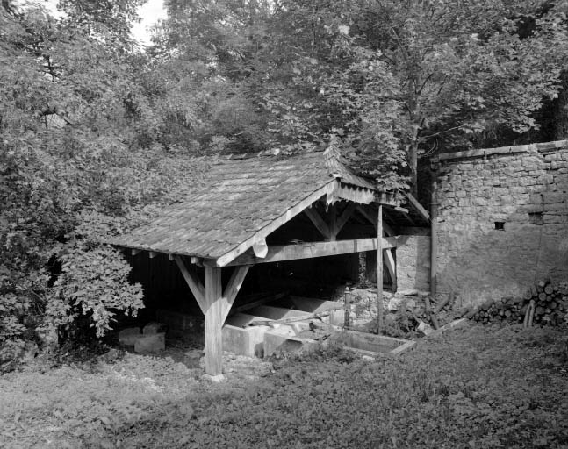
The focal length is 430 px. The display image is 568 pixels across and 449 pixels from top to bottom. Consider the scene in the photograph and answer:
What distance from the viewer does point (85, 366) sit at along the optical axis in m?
6.89

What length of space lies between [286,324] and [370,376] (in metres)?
2.99

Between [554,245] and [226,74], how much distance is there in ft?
42.7

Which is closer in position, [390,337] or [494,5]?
[390,337]

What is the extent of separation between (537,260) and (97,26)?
10761mm

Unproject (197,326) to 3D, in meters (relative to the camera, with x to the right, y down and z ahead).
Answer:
(-1.71, 2.03, 8.59)

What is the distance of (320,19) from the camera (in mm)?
10789

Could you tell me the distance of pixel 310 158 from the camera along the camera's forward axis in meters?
7.79

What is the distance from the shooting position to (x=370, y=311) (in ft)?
30.2

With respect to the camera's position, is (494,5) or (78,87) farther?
(494,5)

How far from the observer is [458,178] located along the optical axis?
354 inches

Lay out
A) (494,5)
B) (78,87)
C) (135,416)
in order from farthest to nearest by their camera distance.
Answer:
(494,5) → (78,87) → (135,416)

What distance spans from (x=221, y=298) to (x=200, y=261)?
0.73 m

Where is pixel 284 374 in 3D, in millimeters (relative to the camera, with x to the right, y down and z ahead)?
(0, 1972, 5668)

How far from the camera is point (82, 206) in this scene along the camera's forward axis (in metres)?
7.27

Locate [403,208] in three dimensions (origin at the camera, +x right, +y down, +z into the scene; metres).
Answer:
(2.45, -0.33, 8.89)

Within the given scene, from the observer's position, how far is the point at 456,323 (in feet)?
25.8

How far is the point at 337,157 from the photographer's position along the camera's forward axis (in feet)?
24.7

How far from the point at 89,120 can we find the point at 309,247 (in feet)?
17.2

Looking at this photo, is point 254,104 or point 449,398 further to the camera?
point 254,104

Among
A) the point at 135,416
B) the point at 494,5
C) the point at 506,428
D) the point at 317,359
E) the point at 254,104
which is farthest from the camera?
the point at 254,104

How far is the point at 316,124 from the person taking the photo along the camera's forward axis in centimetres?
1022

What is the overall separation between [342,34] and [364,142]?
3755mm
